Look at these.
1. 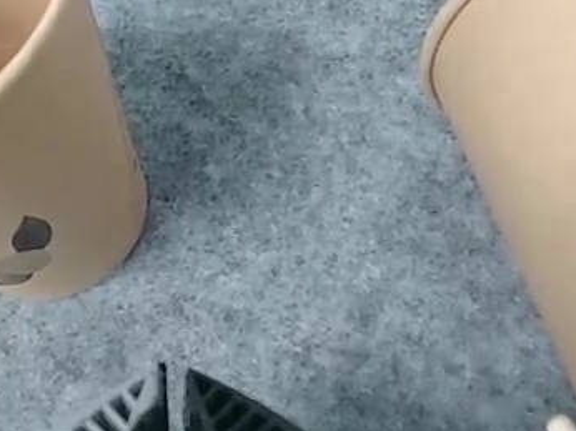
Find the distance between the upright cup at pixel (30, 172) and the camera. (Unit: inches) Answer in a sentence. It's roughly 4.8 inches from the lens.
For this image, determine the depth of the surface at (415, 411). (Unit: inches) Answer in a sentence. I'd estimate 5.9 inches.
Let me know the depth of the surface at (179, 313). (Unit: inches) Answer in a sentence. It's roughly 6.4 inches from the lens.
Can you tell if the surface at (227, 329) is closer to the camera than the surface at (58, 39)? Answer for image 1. no
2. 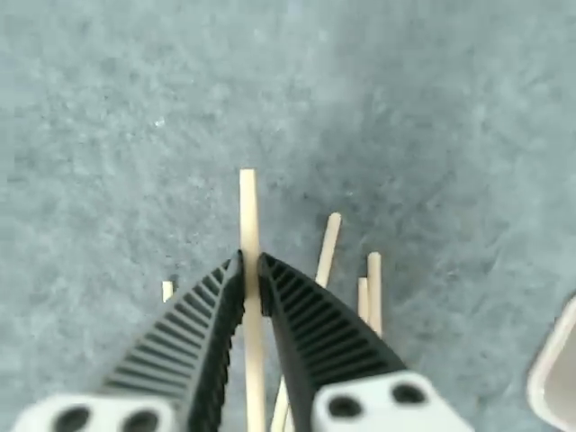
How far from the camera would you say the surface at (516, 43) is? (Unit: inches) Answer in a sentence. I'd say 7.9 inches.
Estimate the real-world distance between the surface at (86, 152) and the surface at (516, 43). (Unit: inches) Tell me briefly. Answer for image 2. approx 8.4 inches
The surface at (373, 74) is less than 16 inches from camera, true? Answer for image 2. yes
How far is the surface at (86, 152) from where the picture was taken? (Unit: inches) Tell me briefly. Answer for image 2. 7.5 inches or so.
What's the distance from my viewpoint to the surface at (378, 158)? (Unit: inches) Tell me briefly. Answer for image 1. Depth: 6.8 inches.
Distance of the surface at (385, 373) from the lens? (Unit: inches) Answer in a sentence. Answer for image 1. I'd estimate 6.0 inches.
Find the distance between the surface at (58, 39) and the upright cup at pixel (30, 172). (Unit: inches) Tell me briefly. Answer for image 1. ~0.9 inches
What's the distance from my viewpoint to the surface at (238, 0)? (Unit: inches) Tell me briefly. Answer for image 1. 7.6 inches or so.
